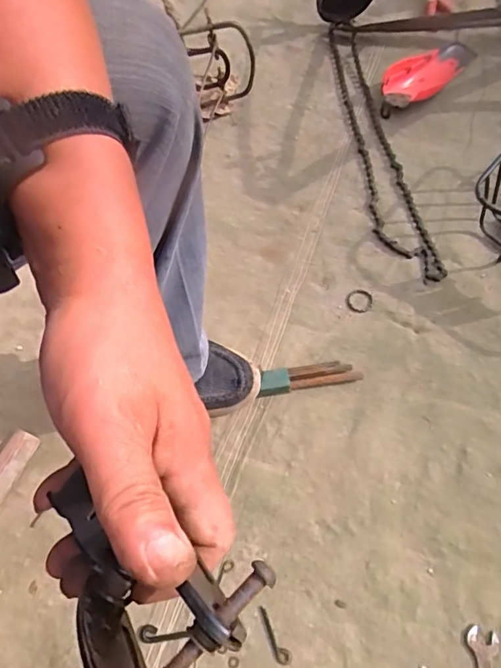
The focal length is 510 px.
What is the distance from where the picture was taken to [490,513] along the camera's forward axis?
0.601 metres

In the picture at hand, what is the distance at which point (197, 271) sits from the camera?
493mm

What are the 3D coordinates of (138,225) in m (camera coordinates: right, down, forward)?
(-0.050, -0.049, 0.225)

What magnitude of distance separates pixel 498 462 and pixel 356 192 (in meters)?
0.434

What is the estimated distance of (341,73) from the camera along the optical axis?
859mm

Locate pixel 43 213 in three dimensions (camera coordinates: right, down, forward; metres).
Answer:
(-0.087, -0.051, 0.212)

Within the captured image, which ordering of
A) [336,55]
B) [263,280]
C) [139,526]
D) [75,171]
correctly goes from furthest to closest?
[336,55] → [263,280] → [75,171] → [139,526]

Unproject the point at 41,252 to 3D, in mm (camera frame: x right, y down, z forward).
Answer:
(-91, -35, 218)

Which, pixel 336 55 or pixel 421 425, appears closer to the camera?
pixel 421 425

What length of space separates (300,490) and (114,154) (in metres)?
0.502

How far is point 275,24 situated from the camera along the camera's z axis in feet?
3.116

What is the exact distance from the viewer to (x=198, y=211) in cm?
43.5

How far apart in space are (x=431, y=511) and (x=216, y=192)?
558 millimetres

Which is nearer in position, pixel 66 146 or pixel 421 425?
pixel 66 146

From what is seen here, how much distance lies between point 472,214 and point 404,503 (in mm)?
422

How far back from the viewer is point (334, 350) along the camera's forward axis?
695mm

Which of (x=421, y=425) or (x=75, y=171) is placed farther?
(x=421, y=425)

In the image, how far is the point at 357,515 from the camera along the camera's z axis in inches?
23.96

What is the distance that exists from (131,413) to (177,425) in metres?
0.025

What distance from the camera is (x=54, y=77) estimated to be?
0.711 feet

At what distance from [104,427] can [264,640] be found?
512 millimetres

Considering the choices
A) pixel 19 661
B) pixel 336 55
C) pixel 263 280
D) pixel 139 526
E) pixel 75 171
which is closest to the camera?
pixel 139 526

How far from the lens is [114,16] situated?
11.49 inches
